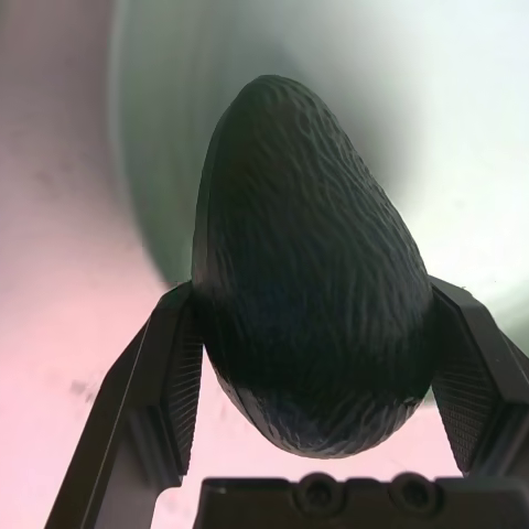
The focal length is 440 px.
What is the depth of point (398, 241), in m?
0.093
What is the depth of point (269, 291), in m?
0.087
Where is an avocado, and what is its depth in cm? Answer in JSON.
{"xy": [313, 292], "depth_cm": 8.5}
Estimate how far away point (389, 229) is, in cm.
9.3
